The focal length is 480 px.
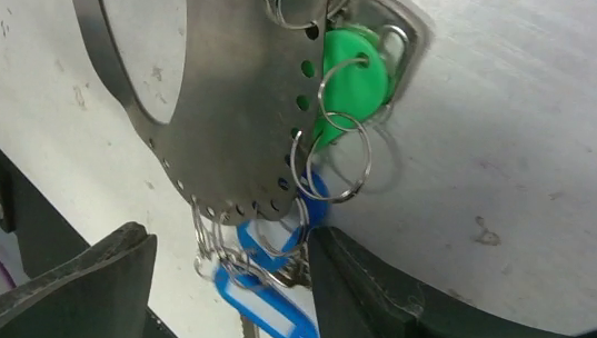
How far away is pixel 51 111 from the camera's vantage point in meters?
0.229

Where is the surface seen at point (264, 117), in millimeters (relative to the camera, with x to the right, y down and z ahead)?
(-10, -15, 138)

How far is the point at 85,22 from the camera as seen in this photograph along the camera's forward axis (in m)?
0.179

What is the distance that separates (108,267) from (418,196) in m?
0.077

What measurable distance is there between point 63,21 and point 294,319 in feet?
0.490

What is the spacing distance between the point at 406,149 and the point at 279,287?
0.263 ft

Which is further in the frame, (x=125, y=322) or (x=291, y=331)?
(x=291, y=331)

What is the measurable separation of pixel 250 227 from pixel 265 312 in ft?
0.122

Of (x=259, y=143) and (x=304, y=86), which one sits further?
(x=259, y=143)

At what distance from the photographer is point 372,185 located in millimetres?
133

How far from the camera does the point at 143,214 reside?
218 millimetres

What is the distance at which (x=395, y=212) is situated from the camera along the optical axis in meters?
0.133

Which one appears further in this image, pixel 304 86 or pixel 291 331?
pixel 291 331

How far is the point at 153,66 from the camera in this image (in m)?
0.166

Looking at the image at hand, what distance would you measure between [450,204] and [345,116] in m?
0.033

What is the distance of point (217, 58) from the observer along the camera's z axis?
141 millimetres

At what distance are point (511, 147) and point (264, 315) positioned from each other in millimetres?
113

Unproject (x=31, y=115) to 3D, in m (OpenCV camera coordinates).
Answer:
(-0.144, -0.029, 0.246)

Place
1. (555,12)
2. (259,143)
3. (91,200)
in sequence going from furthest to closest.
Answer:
(91,200) > (259,143) > (555,12)

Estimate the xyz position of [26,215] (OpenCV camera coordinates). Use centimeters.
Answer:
(-19.7, 3.3, 32.8)

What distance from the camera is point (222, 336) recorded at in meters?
0.224

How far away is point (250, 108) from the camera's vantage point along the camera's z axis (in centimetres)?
14.0

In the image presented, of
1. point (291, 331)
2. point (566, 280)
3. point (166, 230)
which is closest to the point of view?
point (566, 280)
